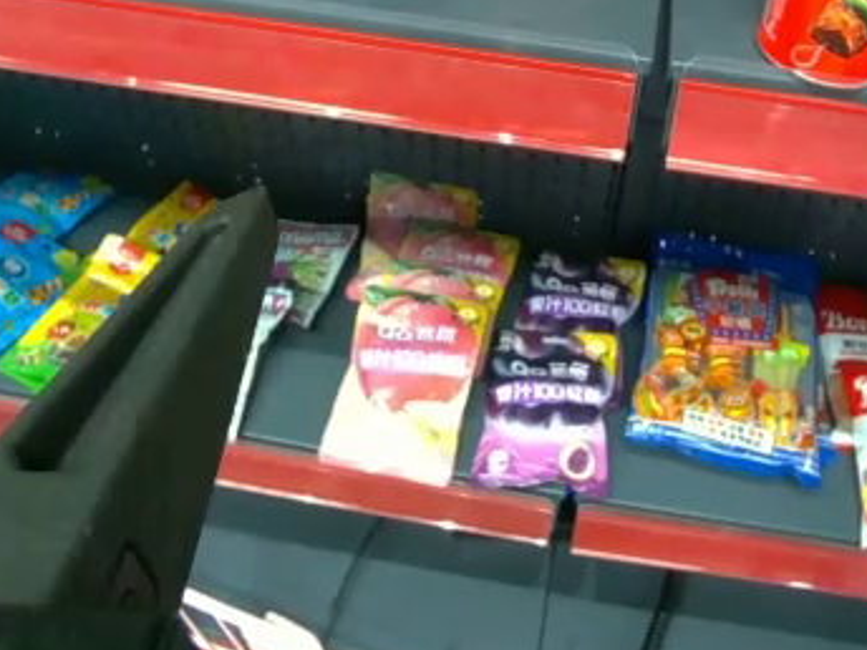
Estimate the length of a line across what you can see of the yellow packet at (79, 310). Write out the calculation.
Real span ≈ 15.4 cm
Endpoints: (20, 381), (136, 245)
Span in pixels = √((136 − 20)² + (381 − 245)²) = 179 px
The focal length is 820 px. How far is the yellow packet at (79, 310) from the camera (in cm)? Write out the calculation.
Distance = focal length × real span / span in pixels = 820 × 15.4 / 179 = 70.5 cm
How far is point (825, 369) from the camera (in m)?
0.74
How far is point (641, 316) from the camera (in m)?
0.77
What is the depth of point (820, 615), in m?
1.00
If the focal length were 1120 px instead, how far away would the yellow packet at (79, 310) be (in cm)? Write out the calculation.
Distance = focal length × real span / span in pixels = 1120 × 15.4 / 179 = 96.4 cm
